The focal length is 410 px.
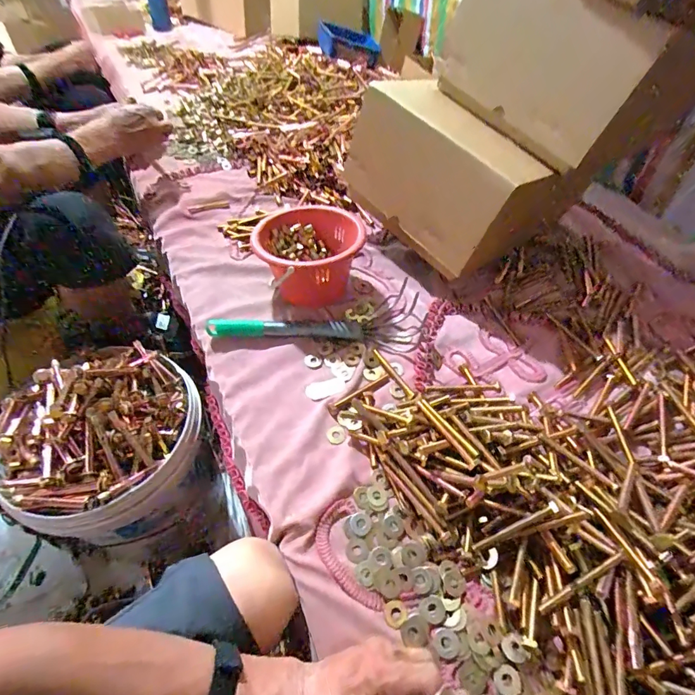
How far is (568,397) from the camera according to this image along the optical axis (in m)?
0.607

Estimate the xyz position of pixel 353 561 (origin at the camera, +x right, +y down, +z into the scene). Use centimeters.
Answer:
(0.7, 23.9, 45.9)

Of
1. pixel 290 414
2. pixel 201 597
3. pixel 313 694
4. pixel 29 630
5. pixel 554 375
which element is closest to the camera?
pixel 29 630

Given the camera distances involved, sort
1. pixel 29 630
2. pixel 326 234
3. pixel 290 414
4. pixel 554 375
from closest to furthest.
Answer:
pixel 29 630
pixel 290 414
pixel 554 375
pixel 326 234

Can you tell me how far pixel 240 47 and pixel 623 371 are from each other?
1698 millimetres

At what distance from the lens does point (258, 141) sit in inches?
40.05

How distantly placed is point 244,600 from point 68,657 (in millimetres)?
159

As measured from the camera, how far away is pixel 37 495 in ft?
1.884

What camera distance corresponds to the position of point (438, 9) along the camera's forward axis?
1.348 m

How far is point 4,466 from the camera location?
61.9 cm

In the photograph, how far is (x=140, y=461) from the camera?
2.076 ft

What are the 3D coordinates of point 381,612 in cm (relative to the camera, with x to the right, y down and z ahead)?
(3.6, 27.6, 42.9)

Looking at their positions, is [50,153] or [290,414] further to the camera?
[50,153]

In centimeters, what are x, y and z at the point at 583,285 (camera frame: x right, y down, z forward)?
(42.5, -11.2, 74.1)

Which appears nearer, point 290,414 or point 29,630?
point 29,630

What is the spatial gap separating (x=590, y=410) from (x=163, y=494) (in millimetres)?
651

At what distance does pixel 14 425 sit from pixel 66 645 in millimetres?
451

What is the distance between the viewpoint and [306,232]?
72.4cm

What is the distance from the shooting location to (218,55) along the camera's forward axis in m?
1.449

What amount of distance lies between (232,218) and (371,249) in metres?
0.306

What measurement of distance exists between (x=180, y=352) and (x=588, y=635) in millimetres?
937

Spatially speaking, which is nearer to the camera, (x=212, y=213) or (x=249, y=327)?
(x=249, y=327)

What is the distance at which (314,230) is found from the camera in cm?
72.3
